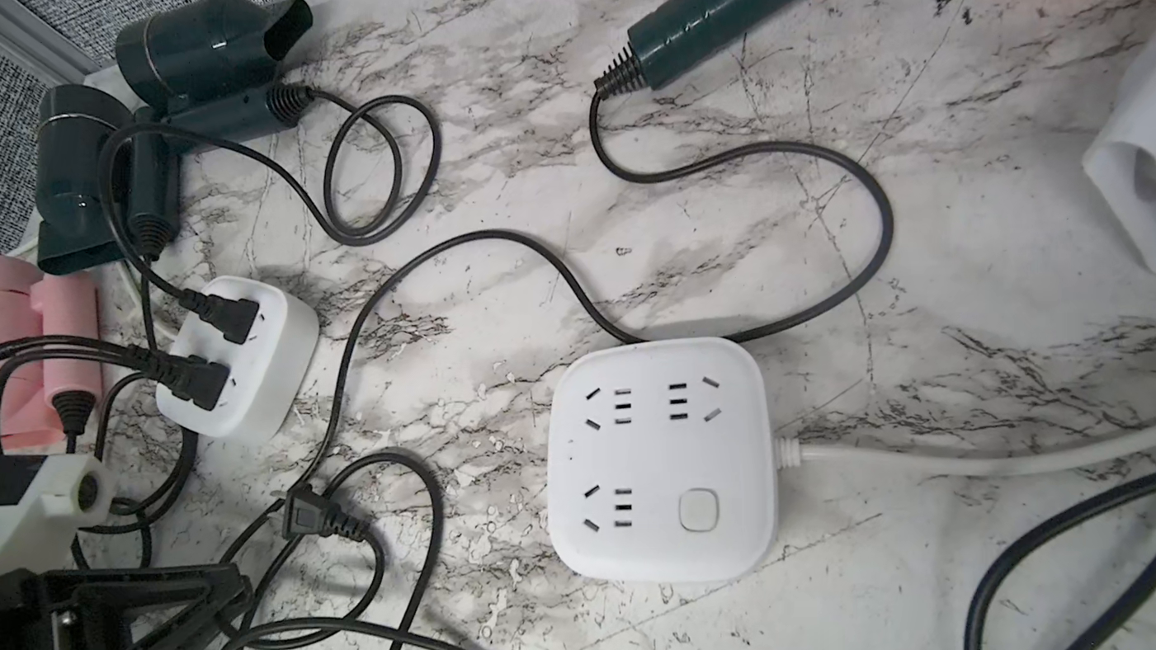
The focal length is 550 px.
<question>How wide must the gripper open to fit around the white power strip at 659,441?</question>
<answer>9.9 centimeters.</answer>
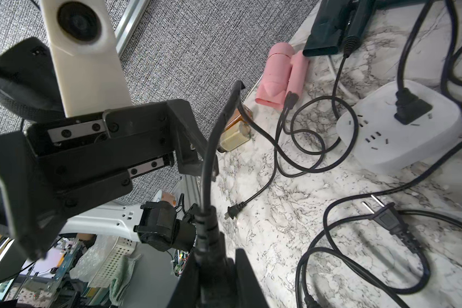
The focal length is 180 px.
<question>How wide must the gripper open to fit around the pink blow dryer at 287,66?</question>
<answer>9.8 centimeters.</answer>
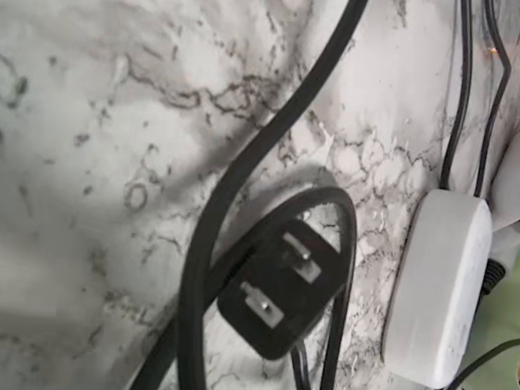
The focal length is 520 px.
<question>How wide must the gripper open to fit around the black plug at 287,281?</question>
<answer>2.0 centimeters.</answer>
